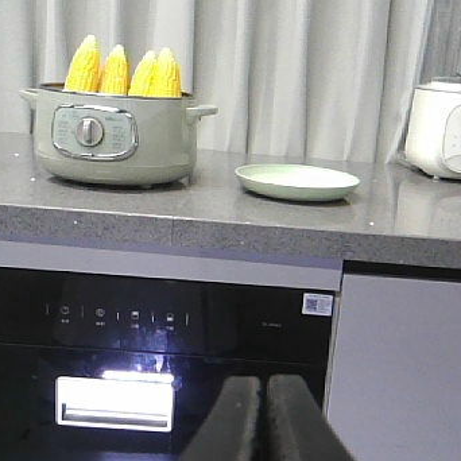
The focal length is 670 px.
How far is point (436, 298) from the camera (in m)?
0.893
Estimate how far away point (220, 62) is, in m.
1.426
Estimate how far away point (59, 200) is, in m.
0.900
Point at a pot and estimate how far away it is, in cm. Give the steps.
Location: (95, 138)
Endpoints: (33, 129), (196, 143)
Size in the image = √((196 - 33)² + (143 - 129)²) = 164 px
True size ≈ 23.8 cm
Depth = focal length × true size / size in the image = 670 × 23.8 / 164 = 97.2 cm
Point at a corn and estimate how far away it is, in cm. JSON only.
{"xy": [82, 77], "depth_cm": 105.4}
